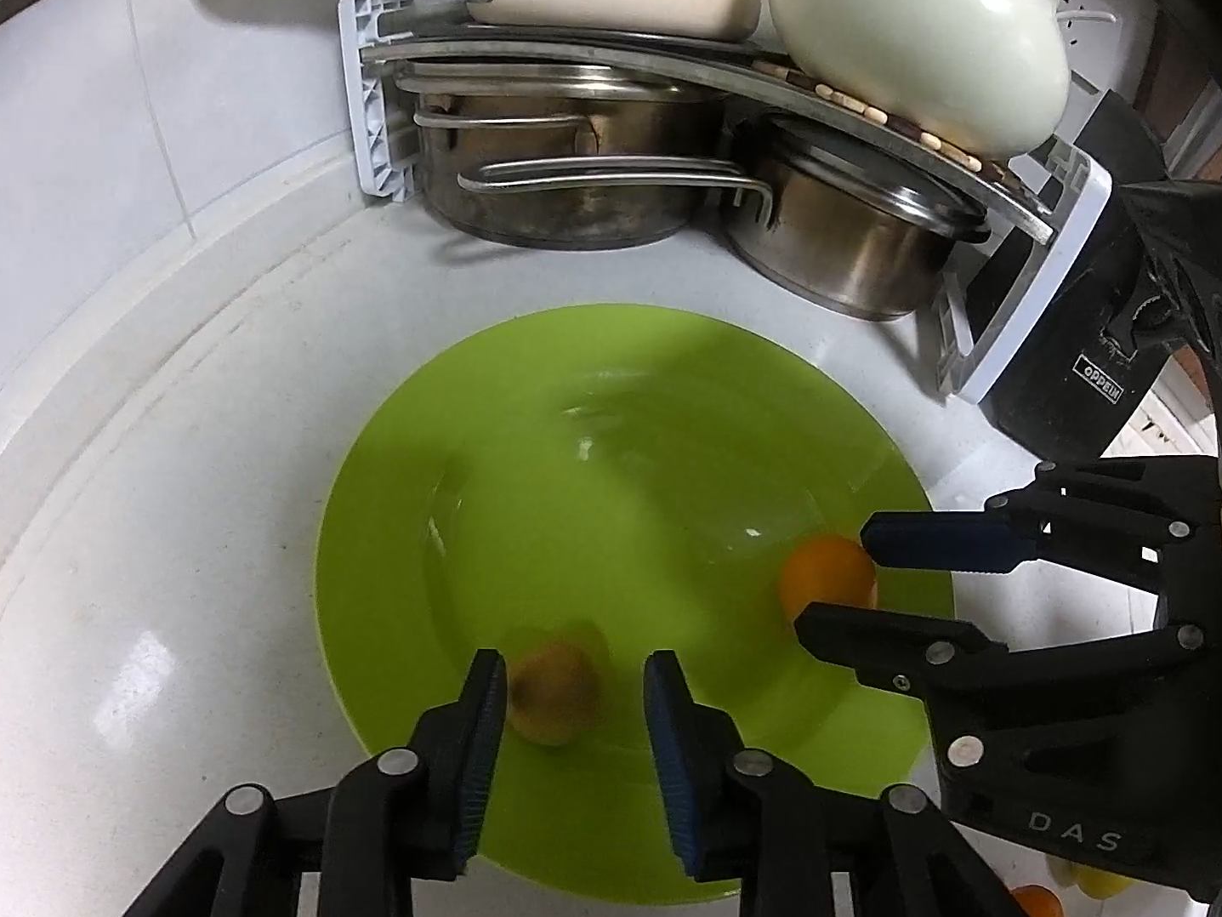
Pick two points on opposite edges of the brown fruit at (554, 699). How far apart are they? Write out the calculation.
True size ≈ 2.5 cm
Edge pixels: (528, 656), (577, 736)
Apparent size = √((577 - 528)² + (736 - 656)²) = 94 px
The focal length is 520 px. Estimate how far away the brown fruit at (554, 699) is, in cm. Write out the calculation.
Distance from the camera = focal length · true size / apparent size = 520 · 2.5 / 94 = 13.8 cm
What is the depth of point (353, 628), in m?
0.141
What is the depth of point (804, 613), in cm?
13.3
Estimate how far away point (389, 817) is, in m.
0.065
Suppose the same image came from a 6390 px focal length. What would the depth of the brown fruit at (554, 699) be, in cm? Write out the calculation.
Distance from the camera = focal length · true size / apparent size = 6390 · 2.5 / 94 = 169.9 cm
